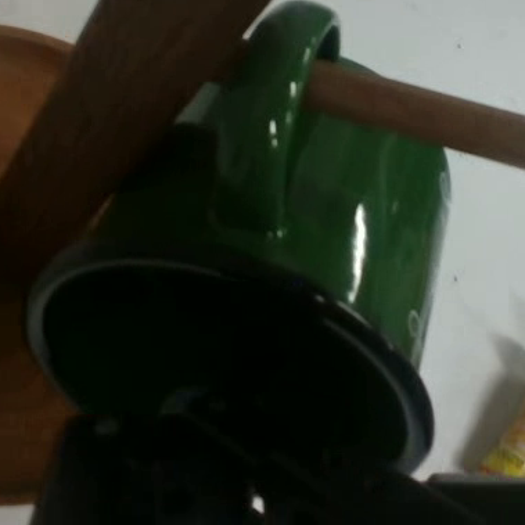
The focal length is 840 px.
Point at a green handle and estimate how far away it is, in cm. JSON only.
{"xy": [258, 105], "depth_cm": 14.9}
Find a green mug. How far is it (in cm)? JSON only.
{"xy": [255, 274], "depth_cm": 15.6}
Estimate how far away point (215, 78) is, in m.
0.156
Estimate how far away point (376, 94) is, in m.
0.150
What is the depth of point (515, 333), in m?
0.371
